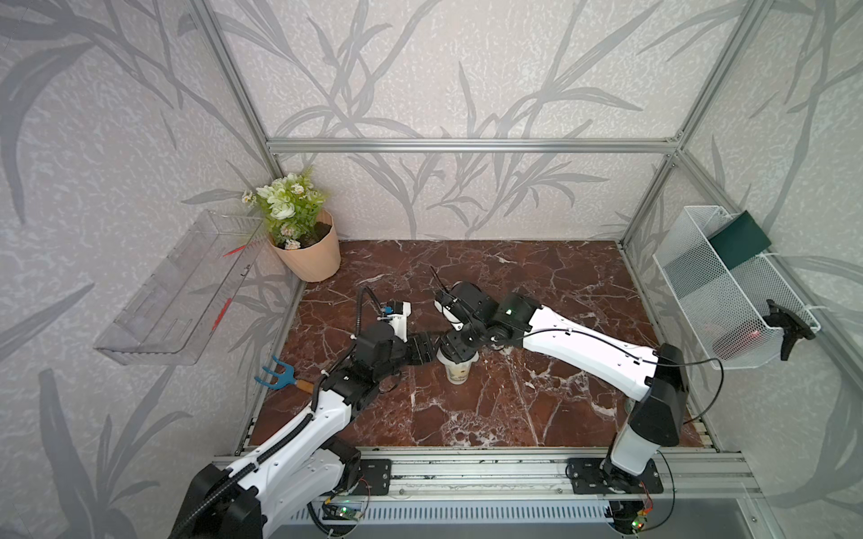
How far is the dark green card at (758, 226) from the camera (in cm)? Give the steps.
Actual size ≈ 9.3 cm
Endpoints: (746, 210), (771, 243)
Size in the image = √((771 − 746)² + (243 − 210)²) = 41 px
Focal length ≈ 330 px
Distance = focal length × actual size / size in the image = 330 × 9.3 / 41 = 74.9 cm
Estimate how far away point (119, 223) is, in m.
0.57
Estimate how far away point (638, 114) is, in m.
0.92
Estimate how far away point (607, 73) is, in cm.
83.7
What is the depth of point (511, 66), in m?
0.83
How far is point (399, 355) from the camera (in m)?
0.69
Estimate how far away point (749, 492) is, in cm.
73.4
